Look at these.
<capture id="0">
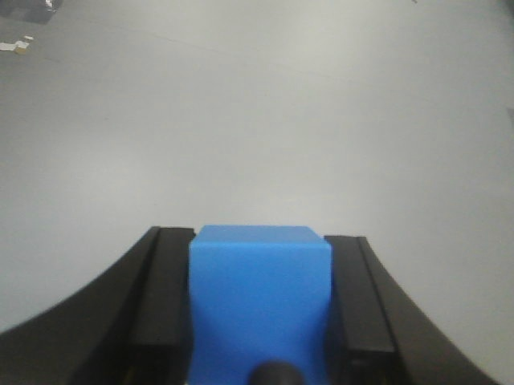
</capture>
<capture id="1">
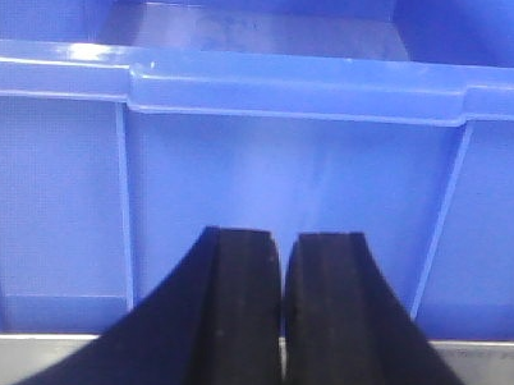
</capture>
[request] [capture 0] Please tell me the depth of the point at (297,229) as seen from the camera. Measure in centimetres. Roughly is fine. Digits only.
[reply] 10
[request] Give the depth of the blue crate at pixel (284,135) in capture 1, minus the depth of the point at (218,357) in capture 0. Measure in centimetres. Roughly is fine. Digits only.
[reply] 16
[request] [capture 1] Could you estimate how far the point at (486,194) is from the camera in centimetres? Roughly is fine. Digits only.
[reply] 28
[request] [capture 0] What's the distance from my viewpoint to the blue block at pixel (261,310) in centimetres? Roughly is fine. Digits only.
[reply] 9
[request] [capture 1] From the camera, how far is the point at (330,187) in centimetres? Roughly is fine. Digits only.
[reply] 28
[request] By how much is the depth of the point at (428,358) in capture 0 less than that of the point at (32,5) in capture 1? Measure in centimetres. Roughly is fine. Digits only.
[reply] 35
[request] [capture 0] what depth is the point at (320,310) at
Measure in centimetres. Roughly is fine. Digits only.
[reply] 9
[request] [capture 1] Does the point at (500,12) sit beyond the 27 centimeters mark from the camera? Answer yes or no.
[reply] Yes.
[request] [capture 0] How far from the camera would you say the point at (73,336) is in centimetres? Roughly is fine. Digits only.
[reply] 7
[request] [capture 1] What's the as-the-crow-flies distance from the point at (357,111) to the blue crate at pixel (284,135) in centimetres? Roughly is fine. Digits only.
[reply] 3
